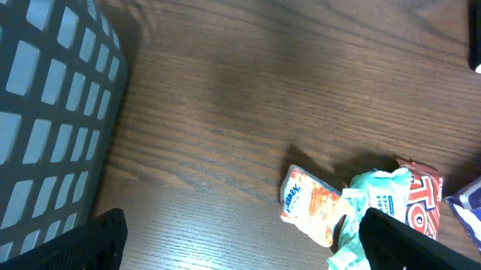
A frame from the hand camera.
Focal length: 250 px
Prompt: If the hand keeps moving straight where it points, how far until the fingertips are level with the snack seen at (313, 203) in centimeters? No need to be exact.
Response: Approximately 10 centimetres

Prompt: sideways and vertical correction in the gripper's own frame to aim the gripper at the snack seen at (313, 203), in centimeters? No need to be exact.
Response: Right: 6 centimetres, then down: 8 centimetres

